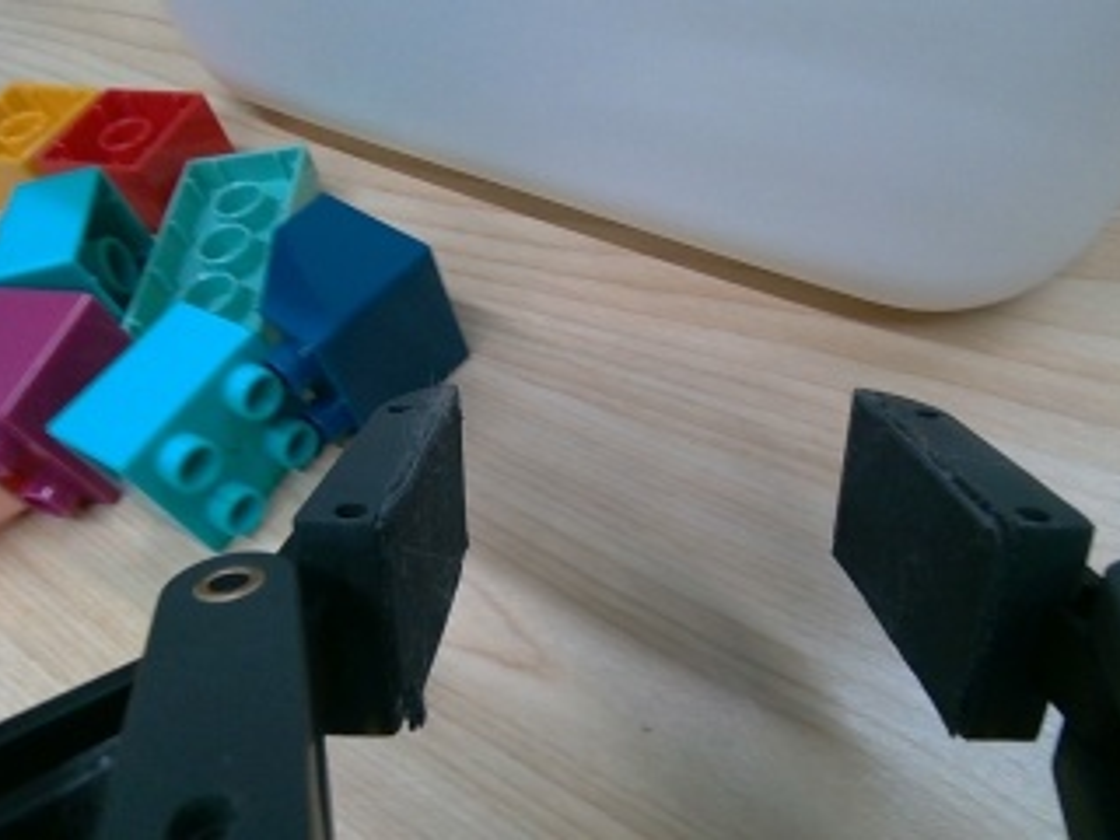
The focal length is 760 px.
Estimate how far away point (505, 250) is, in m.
0.180
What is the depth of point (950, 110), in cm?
10.8
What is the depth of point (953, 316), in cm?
15.4
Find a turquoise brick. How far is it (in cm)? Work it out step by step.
Position in the image: (180, 421)
Edges: (119, 357), (274, 482)
Span in pixels = √((274 − 119)² + (482 − 357)²) = 199 px
True span ≈ 3.4 cm
Depth = focal length × true span / span in pixels = 760 × 3.4 / 199 = 13.0 cm
